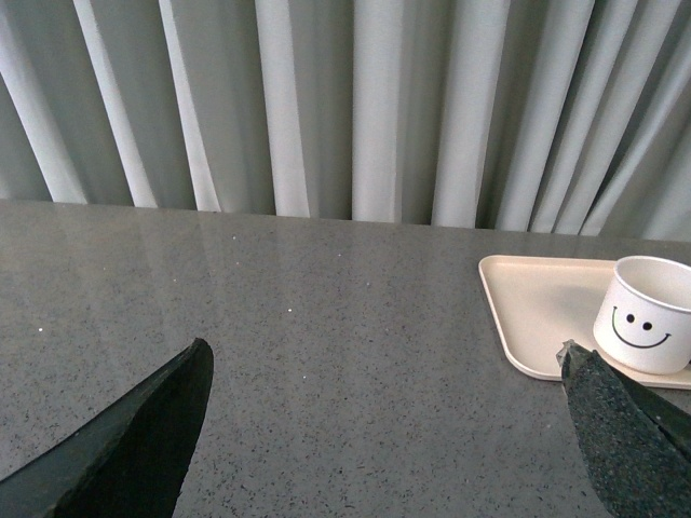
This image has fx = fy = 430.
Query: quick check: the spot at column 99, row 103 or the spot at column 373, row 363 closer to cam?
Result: The spot at column 373, row 363.
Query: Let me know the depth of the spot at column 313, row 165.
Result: 0.666 m.
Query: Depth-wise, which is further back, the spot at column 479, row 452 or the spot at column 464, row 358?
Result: The spot at column 464, row 358.
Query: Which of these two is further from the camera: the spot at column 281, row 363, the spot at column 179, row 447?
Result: The spot at column 281, row 363.
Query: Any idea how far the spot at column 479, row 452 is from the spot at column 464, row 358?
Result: 0.107 m.
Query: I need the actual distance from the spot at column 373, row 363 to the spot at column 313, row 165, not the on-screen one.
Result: 0.356 m.
